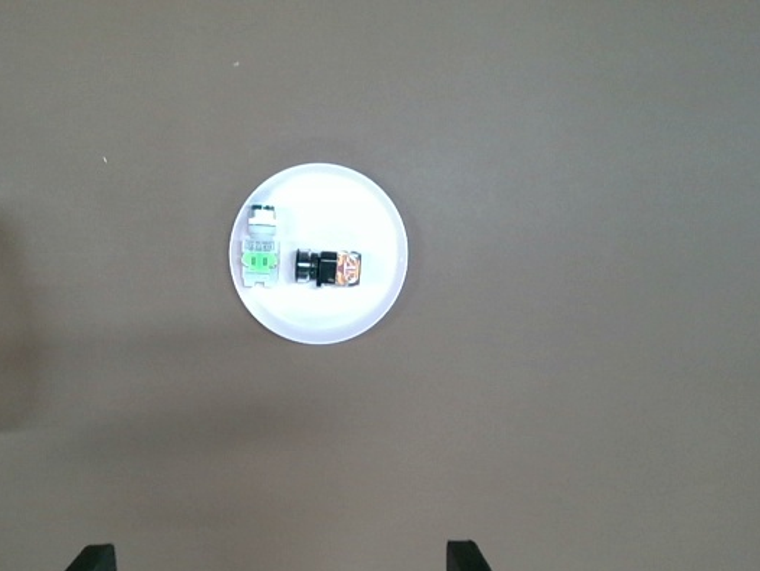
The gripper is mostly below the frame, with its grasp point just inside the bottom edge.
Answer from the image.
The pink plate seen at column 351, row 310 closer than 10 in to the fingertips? No
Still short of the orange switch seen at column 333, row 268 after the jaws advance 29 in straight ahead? No
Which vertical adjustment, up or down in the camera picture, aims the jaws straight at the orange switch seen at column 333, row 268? up
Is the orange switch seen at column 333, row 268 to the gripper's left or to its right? right
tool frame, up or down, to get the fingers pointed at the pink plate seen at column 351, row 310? Up
